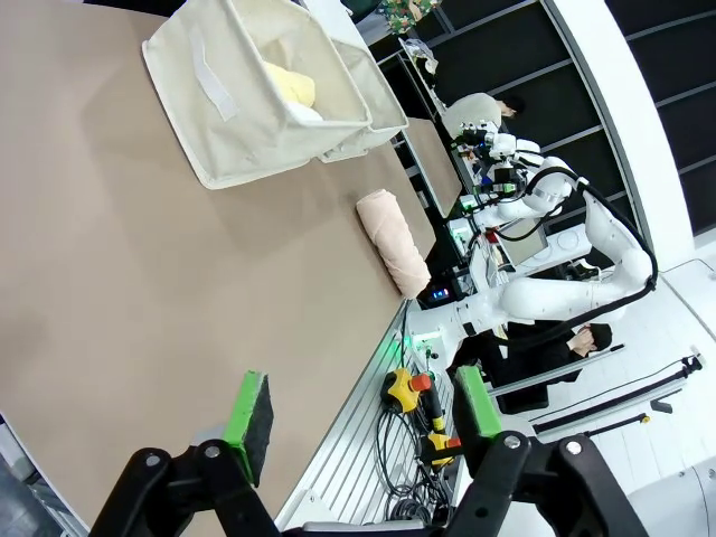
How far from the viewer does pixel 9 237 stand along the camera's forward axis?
213 mm

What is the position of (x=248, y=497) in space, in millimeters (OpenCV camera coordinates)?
(-25, 51, 81)

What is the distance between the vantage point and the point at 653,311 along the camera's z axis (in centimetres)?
350.1

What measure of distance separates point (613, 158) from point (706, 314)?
210.1 cm

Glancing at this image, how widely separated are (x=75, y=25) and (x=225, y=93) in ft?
0.670

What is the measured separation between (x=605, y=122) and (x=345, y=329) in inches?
182.73

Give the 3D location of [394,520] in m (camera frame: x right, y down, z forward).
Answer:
(0.075, 0.495, 0.712)

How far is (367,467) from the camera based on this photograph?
2.429ft

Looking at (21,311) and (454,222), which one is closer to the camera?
(21,311)

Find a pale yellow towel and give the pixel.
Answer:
[293,88]

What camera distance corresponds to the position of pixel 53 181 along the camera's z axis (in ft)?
0.847

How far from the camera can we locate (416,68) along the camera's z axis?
3593mm

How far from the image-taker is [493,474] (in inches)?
3.41

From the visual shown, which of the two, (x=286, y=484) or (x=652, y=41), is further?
(x=652, y=41)

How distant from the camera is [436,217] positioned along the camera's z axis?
2.071 metres

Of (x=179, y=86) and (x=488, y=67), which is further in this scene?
(x=488, y=67)

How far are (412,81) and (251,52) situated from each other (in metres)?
3.625

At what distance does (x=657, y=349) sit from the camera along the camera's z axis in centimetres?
301.0
